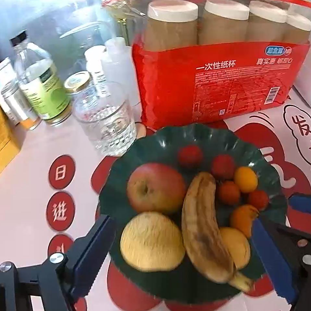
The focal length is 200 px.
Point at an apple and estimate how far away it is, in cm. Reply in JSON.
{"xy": [155, 187], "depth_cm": 20.6}
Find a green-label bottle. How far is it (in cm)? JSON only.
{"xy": [41, 81], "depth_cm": 24.4}
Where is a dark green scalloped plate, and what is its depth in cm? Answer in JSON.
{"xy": [270, 169], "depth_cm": 25.5}
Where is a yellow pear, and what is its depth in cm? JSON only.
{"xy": [151, 240], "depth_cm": 16.6}
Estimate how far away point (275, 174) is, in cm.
25.1
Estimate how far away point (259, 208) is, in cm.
23.2
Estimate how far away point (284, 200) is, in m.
0.233
